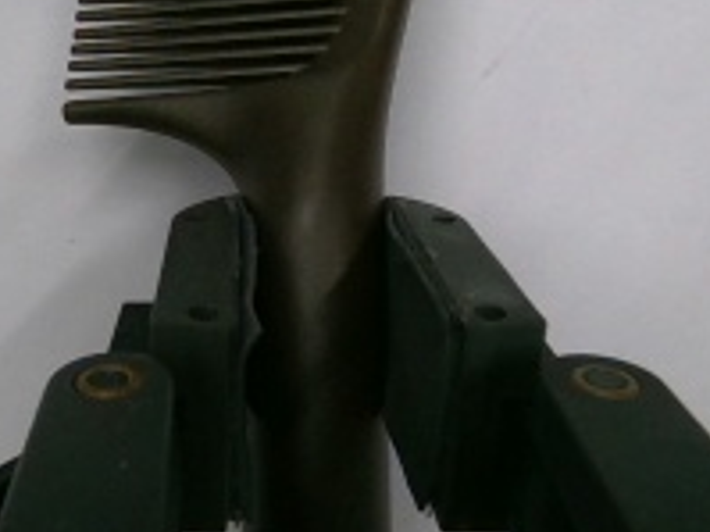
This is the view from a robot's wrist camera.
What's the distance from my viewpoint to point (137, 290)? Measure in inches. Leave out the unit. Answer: 4.7
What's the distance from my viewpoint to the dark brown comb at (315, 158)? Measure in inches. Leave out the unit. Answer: 3.6
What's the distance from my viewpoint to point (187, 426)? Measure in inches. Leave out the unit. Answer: 2.9
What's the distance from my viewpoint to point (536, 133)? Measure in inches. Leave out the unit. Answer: 5.1
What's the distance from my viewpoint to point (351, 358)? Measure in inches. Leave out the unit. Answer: 3.6
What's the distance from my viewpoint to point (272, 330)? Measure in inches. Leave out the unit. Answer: 3.6
